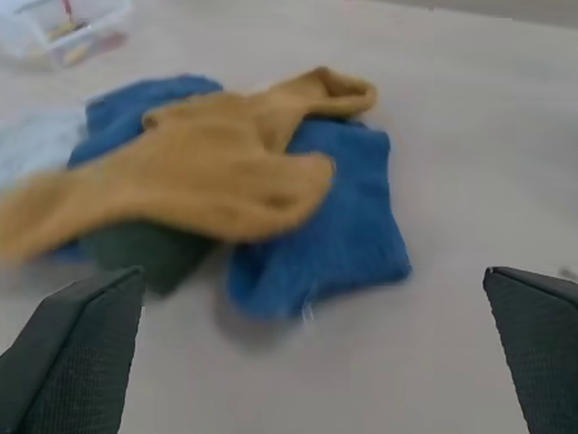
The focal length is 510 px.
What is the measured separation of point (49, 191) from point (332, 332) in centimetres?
15.2

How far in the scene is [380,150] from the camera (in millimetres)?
273

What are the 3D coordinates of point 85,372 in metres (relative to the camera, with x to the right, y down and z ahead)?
(-0.029, 0.022, 0.070)

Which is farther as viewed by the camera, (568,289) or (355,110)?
(355,110)

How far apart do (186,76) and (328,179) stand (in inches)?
7.39

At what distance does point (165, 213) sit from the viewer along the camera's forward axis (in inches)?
8.49

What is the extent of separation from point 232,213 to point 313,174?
4.3 centimetres

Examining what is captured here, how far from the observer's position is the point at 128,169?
0.803 ft

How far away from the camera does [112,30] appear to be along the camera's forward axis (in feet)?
1.606

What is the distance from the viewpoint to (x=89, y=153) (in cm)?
29.1

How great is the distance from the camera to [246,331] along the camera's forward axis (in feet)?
0.653

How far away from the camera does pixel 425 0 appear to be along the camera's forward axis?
47.2 cm

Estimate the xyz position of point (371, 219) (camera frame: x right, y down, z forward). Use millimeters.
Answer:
(36, 1, 228)

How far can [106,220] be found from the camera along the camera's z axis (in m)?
0.222

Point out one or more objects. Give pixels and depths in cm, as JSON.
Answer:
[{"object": "mustard-yellow sock", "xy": [191, 182], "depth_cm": 23.2}]

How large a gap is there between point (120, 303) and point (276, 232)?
13.2 centimetres

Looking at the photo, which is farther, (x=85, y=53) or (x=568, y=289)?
(x=85, y=53)
